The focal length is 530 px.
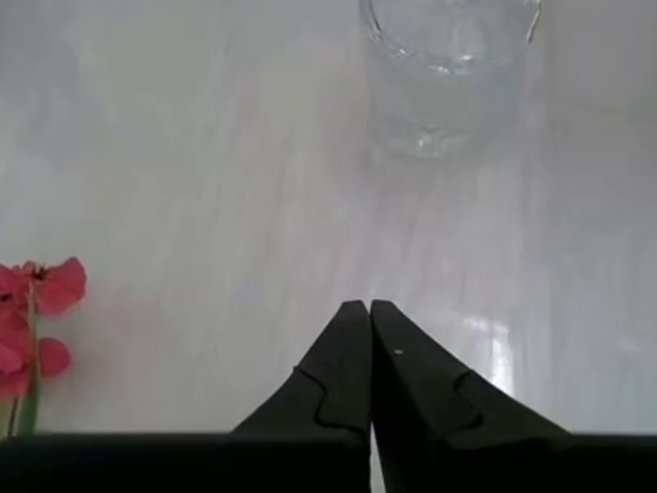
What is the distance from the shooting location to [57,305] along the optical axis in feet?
0.659

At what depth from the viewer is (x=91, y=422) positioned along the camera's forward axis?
22.0cm

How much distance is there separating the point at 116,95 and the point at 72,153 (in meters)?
0.040

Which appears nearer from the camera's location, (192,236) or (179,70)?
(192,236)

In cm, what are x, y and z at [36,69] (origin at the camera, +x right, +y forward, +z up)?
(-16.4, 28.7, 10.0)

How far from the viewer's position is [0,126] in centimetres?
27.4

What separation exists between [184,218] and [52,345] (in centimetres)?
8.0

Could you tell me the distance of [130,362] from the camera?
22.8 cm

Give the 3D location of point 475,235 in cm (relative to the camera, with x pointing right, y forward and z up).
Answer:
(6.8, 24.6, 0.5)

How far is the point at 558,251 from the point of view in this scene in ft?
0.793

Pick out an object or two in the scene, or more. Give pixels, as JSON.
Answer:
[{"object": "clear glass vase", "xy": [452, 39]}]

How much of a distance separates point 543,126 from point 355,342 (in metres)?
0.223

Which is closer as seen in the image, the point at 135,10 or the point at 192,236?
the point at 192,236

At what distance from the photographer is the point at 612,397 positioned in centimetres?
21.8

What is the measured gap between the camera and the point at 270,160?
0.263 metres

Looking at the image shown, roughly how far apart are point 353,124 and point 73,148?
0.146 metres

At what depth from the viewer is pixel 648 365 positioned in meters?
0.222

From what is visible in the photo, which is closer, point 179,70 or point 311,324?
point 311,324
